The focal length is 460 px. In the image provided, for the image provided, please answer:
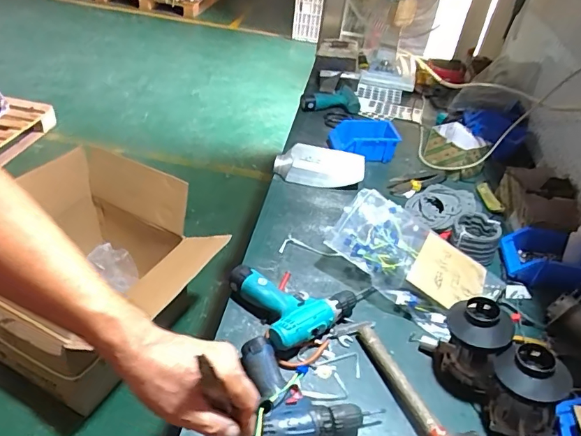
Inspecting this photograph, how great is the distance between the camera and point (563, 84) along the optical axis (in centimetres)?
106.3

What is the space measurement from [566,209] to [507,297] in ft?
0.994

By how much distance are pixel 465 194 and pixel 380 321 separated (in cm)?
45.5

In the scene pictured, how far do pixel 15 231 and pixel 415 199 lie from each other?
3.166 ft

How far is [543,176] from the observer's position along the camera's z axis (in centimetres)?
116.6

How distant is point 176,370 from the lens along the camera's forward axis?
40.5 cm

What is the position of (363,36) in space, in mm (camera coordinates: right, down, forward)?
(314, -779, 1973)

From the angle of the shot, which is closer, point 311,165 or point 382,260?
point 382,260

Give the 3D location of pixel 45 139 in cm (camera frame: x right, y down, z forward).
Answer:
(-132.7, -42.6, 248.7)

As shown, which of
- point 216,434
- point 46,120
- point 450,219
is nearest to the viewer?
point 216,434

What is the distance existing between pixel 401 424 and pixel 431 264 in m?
0.321

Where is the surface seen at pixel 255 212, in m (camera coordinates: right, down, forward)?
(-0.159, -0.027, 2.108)

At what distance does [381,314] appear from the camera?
906 millimetres

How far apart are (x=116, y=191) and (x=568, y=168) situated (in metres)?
1.367

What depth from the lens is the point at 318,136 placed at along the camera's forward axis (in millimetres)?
1404

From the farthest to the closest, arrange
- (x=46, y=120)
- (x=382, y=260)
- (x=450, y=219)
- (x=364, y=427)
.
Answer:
(x=46, y=120) → (x=450, y=219) → (x=382, y=260) → (x=364, y=427)

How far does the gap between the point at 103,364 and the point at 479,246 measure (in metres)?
1.147

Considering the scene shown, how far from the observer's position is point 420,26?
182.6cm

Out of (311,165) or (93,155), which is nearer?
(311,165)

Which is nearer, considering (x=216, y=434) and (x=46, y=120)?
(x=216, y=434)

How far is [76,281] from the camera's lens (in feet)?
1.298

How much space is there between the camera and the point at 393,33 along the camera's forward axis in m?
1.759

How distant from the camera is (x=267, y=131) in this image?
2.894 m
